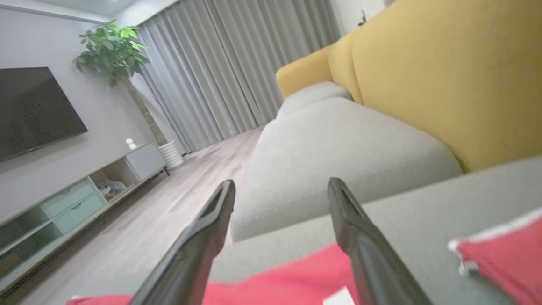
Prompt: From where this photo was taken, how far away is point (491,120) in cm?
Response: Around 39.3 cm.

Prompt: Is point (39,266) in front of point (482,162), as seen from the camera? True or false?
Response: False.

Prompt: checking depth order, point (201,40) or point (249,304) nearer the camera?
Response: Point (249,304).

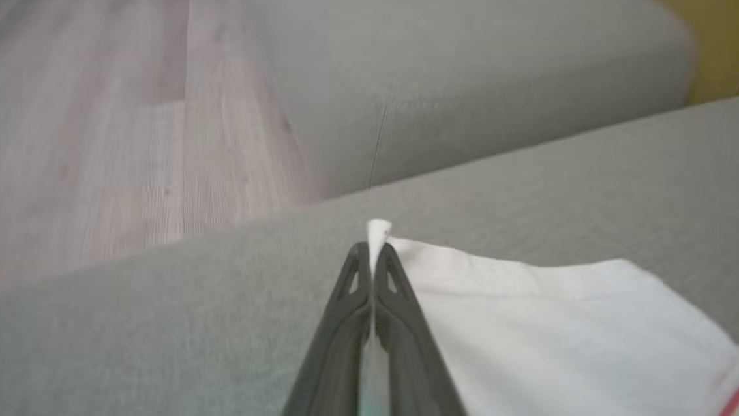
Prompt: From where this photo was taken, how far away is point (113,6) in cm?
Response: Around 121.0 cm.

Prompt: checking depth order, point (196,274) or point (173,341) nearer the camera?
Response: Point (173,341).

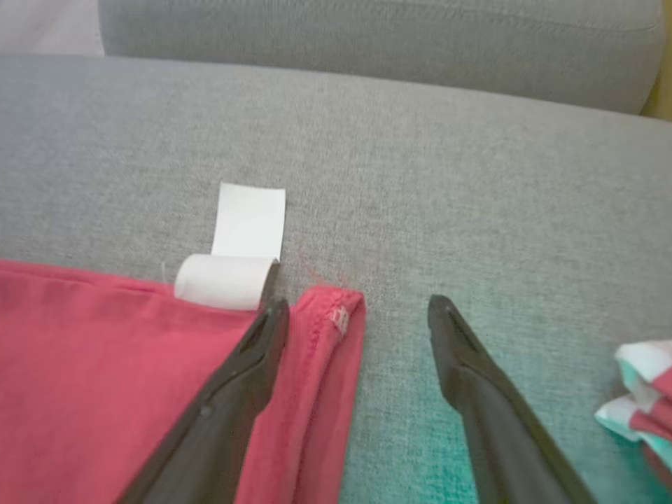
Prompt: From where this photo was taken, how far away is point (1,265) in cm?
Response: Around 11.6 cm.

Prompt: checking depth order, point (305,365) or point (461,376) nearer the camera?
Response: Point (461,376).

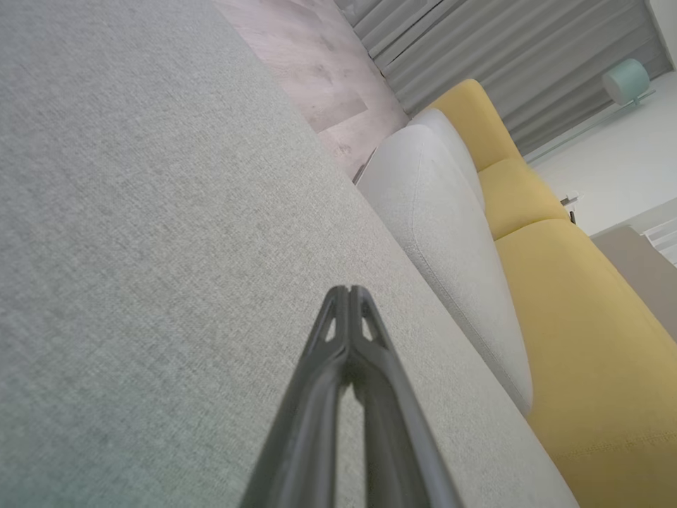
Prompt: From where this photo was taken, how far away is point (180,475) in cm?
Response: Around 11.4 cm.

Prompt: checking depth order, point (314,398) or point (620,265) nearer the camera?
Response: Point (314,398).

